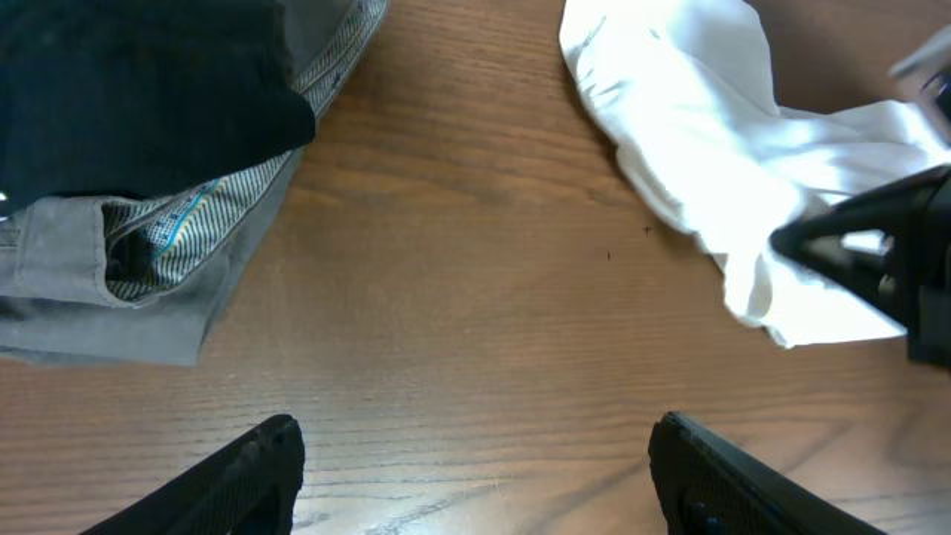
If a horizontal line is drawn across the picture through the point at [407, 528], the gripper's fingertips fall above it.
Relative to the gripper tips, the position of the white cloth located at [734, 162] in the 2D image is higher.
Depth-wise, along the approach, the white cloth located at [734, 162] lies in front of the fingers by 25.6 centimetres.
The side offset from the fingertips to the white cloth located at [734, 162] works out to 17.5 centimetres to the right.
